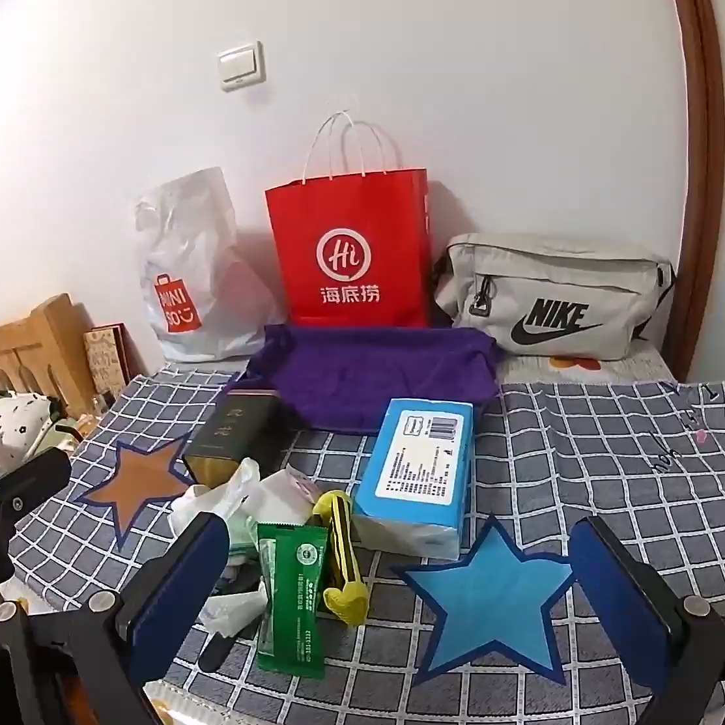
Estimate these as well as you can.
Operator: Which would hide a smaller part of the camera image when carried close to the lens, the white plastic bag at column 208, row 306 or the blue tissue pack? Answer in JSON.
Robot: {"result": "the blue tissue pack"}
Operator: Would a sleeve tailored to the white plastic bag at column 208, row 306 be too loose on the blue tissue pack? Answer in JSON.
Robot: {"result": "yes"}
